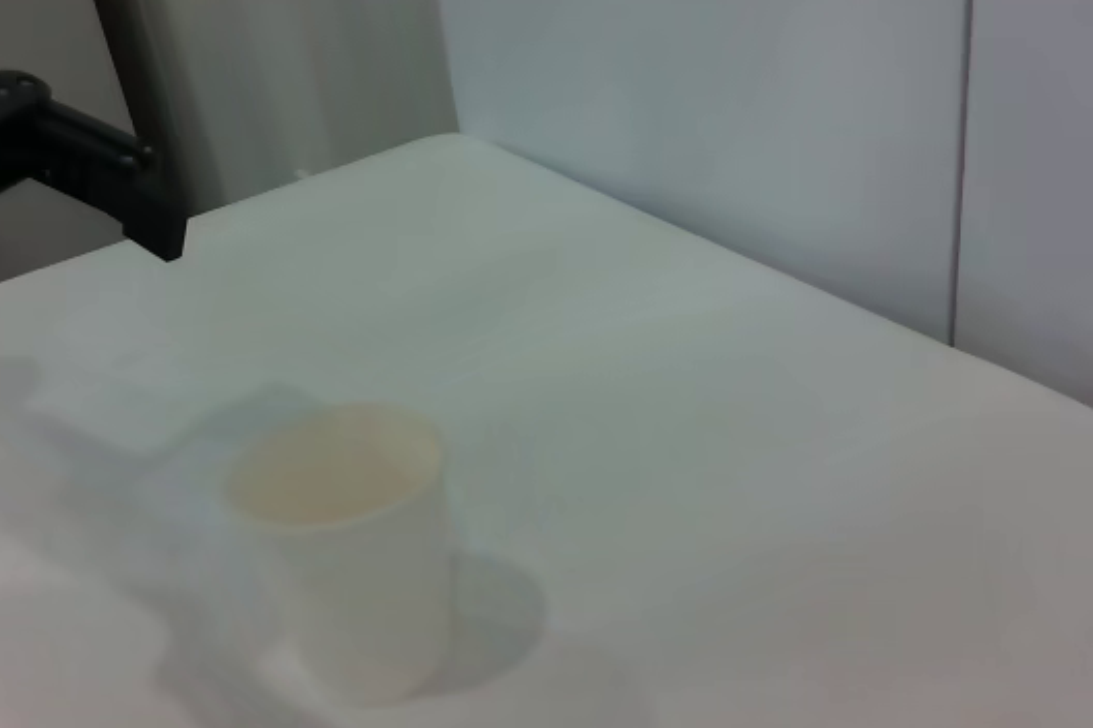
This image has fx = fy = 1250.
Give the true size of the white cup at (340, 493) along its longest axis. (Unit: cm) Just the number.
9.6

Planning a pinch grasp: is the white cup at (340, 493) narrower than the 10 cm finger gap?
yes

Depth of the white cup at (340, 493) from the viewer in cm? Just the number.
43.9

